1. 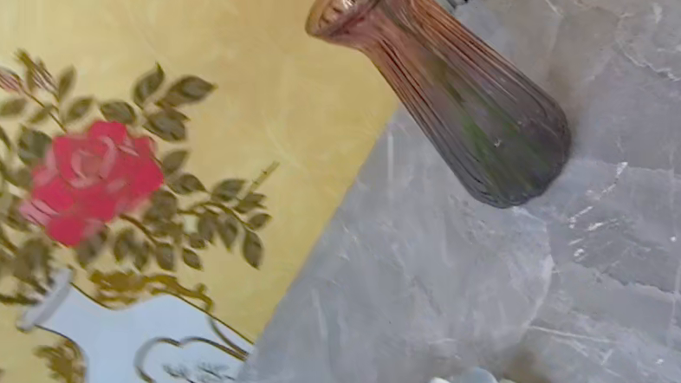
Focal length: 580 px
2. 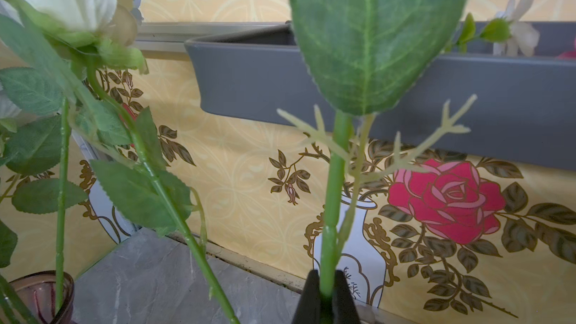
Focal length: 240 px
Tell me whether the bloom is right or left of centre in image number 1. Left.
